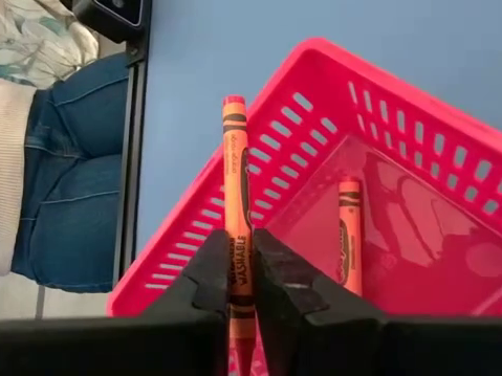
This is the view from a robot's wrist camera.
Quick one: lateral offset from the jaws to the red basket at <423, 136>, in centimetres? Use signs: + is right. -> +5.9
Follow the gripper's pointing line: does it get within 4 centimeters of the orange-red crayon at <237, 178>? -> yes
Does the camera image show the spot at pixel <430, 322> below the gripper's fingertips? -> yes
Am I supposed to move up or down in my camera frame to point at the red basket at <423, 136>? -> up
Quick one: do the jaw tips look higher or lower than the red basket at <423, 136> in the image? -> lower
